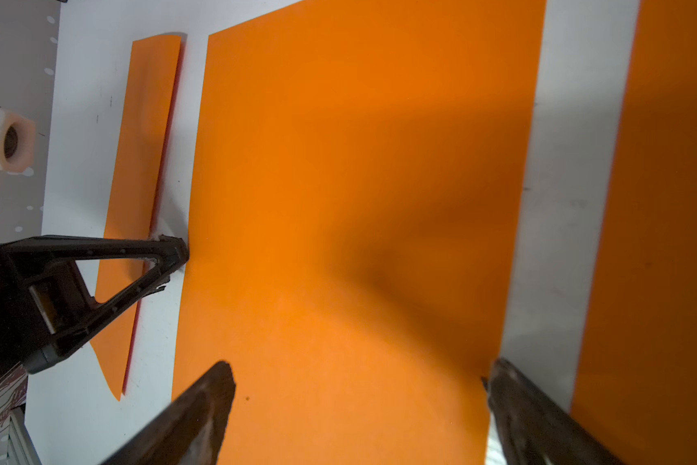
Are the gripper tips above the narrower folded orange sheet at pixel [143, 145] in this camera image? No.
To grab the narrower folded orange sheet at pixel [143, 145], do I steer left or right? It's left for the narrower folded orange sheet at pixel [143, 145].
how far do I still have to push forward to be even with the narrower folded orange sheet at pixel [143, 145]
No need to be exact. 18cm along the approach axis.
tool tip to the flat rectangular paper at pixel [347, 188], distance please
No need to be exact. 7cm, roughly.
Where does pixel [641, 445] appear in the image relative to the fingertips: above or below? Pixel [641, 445] appears below the fingertips in the image.
